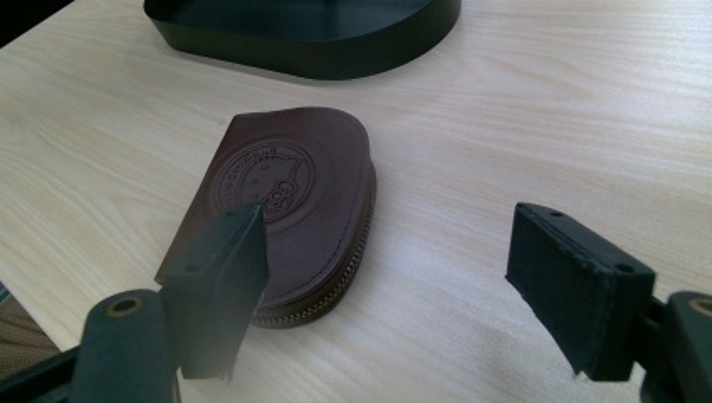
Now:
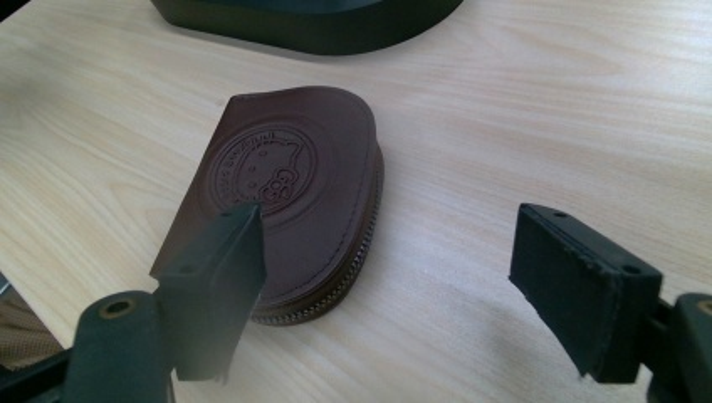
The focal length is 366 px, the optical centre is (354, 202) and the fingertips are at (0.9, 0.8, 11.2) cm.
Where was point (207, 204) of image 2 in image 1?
[211, 212]
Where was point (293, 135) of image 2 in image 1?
[292, 150]
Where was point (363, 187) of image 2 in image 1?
[358, 197]
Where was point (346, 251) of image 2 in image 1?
[342, 255]
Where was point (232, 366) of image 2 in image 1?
[236, 365]
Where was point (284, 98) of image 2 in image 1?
[284, 117]
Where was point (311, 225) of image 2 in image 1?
[310, 232]
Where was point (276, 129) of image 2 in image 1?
[277, 145]
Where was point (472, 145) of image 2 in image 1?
[458, 161]
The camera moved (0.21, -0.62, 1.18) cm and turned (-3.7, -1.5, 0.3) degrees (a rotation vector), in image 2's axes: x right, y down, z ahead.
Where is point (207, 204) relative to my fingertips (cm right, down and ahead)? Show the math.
Match in image 1: (211, 212)
Lens distortion: small
Without the rotation = (211, 212) rotated by (3.7, 1.5, -0.3) degrees = (222, 189)
Shift in x = 222 − 207 = 15 px
Pixels from centre = 222 − 354 = -132 px
Depth = (focal length × move right − pixels from centre × move ahead) / shift = (366 × 0.21 − (-132) × 1.18) / 15 = (76.86 − (-155.76)) / 15 = 232.62 / 15 = 15.5 cm
Right of the camera = (x − centre x) × depth / focal length = (207 − 354) × 15.5 / 366 = -6.2 cm
Down from the camera = (y − centre y) × depth / focal length = (204 − 202) × 15.5 / 366 = 0.1 cm
From the fingertips = (right, down, depth) − fingertips = (-6.2, 0.1, 15.5) − (0.9, 0.8, 11.2) = (-7.1, -0.7, 4.3) cm
Would the fingertips close on that exact spot? no
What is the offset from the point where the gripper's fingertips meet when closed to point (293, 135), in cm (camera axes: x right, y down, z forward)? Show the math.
Match in image 1: (292, 150)
Lens distortion: small
Without the rotation = (292, 150) rotated by (3.7, 1.5, -0.3) degrees = (301, 126)
Shift in y = 126 − 135 = -9 px, too small to triangulate
Estimated depth ≈ 16.3 cm
Right of the camera = (x − centre x) × depth / focal length = (293 − 354) × 16.3 / 366 = -2.7 cm
Down from the camera = (y − centre y) × depth / focal length = (135 − 202) × 16.3 / 366 = -3.0 cm
From the fingertips = (right, down, depth) − fingertips = (-2.7, -3.0, 16.3) − (0.9, 0.8, 11.2) = (-3.6, -3.8, 5.1) cm
Would the fingertips close on that exact spot? no
